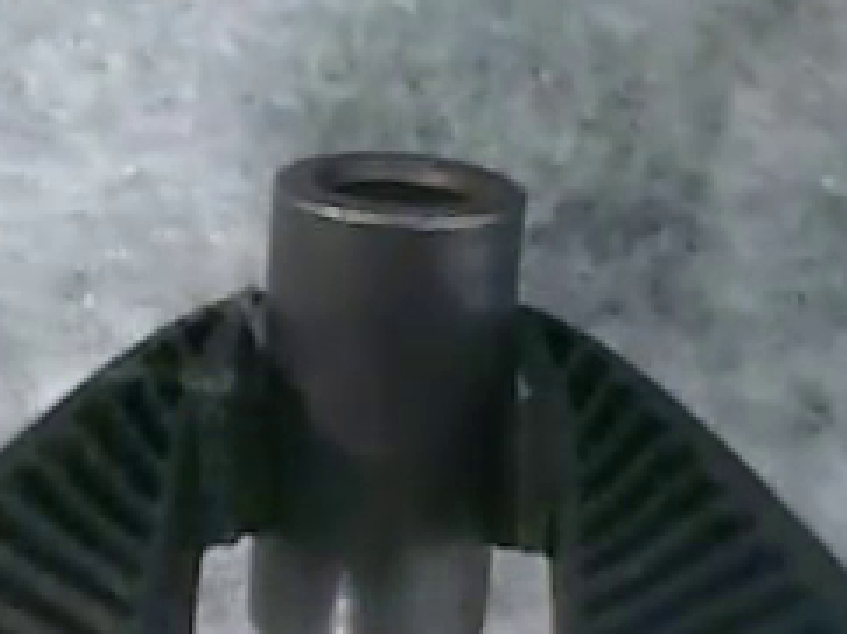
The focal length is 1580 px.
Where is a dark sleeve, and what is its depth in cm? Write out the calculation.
Position in the image: (390, 432)
Opposite edges: (268, 409), (516, 418)
Size in the image = √((516 - 268)² + (418 - 409)²) = 248 px
Physical size ≈ 1.8 cm
Depth = focal length · physical size / size in the image = 1580 · 1.8 / 248 = 11.5 cm
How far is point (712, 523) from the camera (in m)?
0.10
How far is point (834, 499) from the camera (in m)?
0.14
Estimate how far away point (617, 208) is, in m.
0.13
